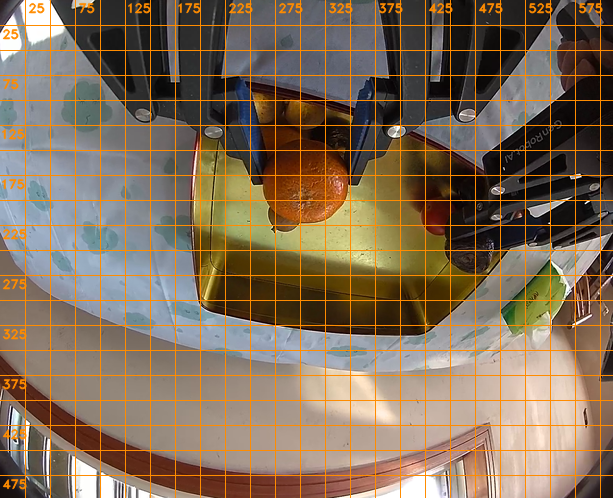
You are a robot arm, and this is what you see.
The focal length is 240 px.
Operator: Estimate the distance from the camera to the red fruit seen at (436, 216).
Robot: ~0.164 metres
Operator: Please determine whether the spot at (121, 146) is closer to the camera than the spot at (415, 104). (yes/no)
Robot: no
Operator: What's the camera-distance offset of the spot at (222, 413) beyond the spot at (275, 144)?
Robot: ~0.265 metres
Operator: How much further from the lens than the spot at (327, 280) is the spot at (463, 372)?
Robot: ~0.398 metres
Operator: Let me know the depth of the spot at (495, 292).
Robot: ~0.285 metres
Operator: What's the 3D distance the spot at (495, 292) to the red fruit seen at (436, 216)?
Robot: ~0.243 metres
